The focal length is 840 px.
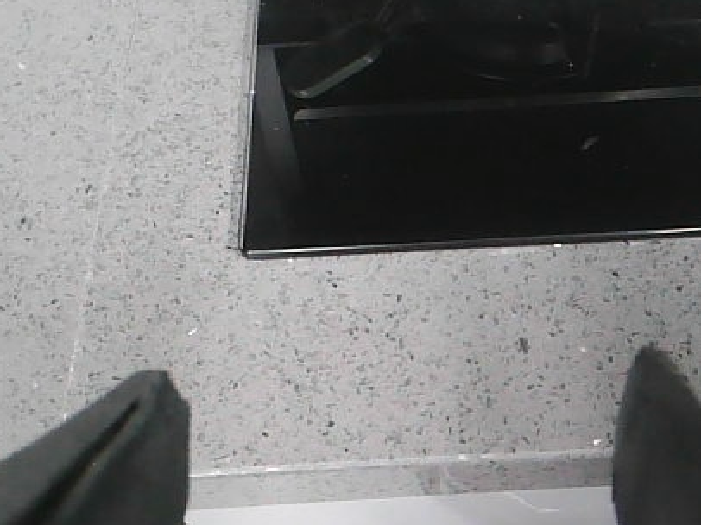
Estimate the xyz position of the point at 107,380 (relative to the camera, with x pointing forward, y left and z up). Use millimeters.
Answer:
(323, 89, -43)

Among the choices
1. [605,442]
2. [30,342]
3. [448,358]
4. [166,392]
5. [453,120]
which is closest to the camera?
[166,392]

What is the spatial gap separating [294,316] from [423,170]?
0.08 metres

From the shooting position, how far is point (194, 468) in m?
0.30

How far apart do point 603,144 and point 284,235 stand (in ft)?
0.46

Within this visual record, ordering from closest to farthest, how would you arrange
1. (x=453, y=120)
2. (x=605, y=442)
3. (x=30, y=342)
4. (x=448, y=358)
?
(x=605, y=442)
(x=448, y=358)
(x=30, y=342)
(x=453, y=120)

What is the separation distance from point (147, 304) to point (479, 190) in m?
0.14

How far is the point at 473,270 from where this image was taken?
331 mm

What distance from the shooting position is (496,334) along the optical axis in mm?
316

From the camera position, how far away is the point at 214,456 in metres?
0.30

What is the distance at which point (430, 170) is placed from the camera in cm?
35.6

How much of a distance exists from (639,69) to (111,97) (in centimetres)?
24.0

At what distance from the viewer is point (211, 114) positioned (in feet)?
1.27

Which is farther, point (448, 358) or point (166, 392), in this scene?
point (448, 358)

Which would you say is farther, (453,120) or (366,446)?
(453,120)

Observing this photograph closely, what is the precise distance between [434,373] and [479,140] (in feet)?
0.36

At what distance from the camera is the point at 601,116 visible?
360 millimetres

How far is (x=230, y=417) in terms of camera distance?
311 millimetres

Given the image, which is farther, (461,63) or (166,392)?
(461,63)

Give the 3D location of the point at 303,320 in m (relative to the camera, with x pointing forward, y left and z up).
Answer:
(0.328, 0.018, -0.022)

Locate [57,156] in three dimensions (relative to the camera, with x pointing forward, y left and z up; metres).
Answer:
(0.381, 0.126, 0.046)

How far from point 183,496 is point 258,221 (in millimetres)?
240

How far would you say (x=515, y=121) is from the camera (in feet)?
1.19
